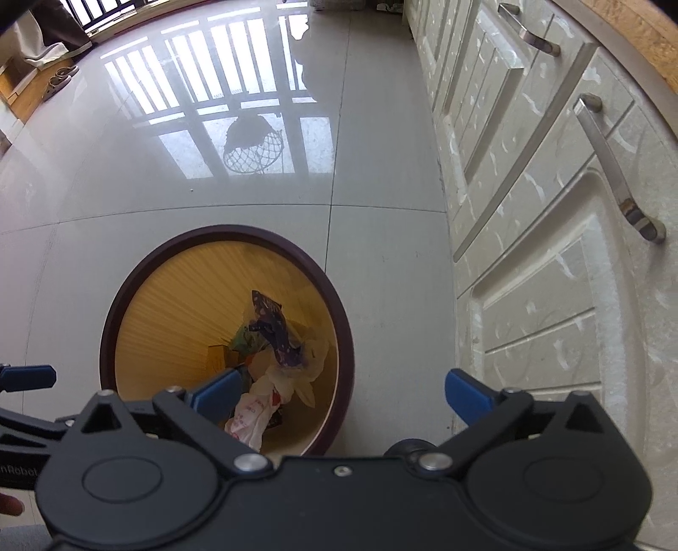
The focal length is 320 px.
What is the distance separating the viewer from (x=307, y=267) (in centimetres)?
26.0

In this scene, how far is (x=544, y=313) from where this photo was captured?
0.21 meters

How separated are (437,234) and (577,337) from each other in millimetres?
424

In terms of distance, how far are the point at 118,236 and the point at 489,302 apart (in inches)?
29.60

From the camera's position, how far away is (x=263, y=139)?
0.66 metres

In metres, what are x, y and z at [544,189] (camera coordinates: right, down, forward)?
(0.161, -0.085, 0.210)

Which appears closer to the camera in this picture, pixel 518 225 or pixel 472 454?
pixel 472 454

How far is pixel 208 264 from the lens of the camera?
0.32 metres

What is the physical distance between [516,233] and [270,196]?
1.580 feet

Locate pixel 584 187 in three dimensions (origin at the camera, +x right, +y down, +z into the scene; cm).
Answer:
(16.1, -7.2, 15.9)

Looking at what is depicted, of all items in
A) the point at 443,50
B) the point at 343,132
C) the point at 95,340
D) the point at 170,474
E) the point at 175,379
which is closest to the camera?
the point at 170,474

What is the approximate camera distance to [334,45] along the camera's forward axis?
0.81 meters

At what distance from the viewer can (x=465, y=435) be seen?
66 millimetres

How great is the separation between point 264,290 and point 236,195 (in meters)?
0.33

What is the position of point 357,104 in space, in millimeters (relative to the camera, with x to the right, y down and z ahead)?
(29, -478, 693)

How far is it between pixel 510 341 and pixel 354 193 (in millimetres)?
434

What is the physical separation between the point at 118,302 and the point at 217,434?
10.75 inches

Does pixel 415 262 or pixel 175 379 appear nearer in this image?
pixel 175 379

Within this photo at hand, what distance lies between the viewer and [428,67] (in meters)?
0.58

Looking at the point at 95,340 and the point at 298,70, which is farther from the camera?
the point at 298,70

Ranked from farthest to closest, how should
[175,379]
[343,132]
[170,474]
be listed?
[343,132] > [175,379] > [170,474]

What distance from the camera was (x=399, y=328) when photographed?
0.51 metres

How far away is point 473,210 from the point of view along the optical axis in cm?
38.1
